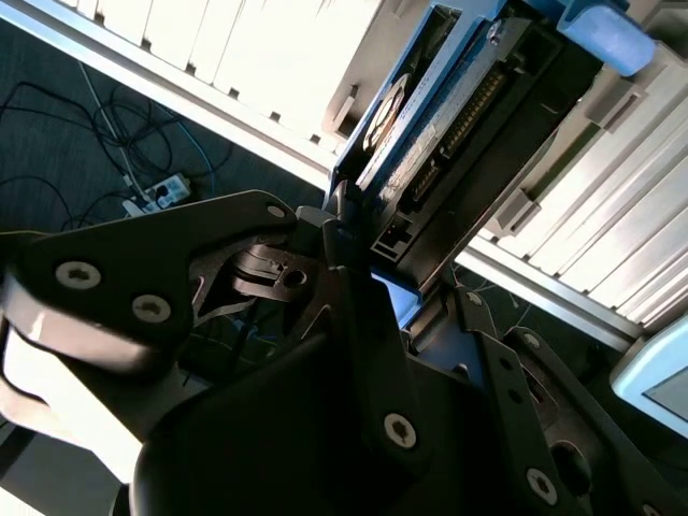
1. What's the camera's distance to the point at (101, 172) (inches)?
52.2
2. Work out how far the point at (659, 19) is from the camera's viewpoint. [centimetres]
29.5
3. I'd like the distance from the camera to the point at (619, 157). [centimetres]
36.6
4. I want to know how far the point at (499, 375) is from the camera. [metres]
0.092
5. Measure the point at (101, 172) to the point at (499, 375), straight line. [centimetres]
149.2
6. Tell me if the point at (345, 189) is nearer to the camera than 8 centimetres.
no
